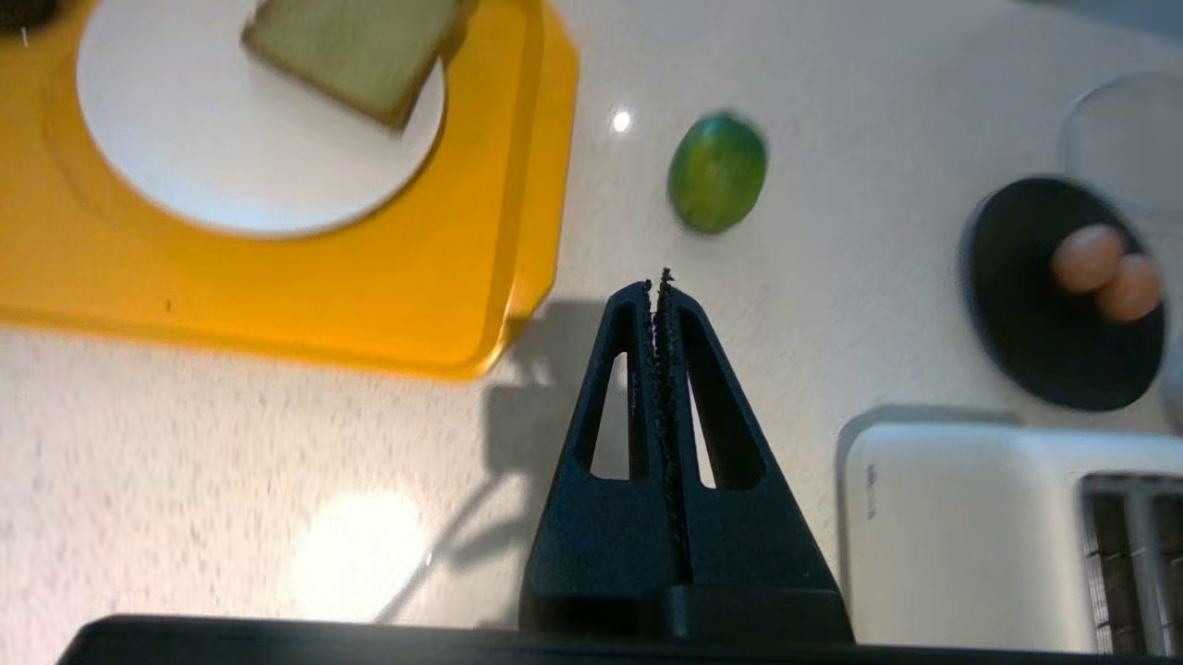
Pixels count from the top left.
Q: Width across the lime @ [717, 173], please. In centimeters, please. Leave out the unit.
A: 6.0
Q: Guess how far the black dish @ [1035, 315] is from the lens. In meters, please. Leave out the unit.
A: 0.455
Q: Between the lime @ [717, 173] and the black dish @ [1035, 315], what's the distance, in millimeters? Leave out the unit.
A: 292
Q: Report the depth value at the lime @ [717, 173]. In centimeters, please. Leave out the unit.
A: 37.2
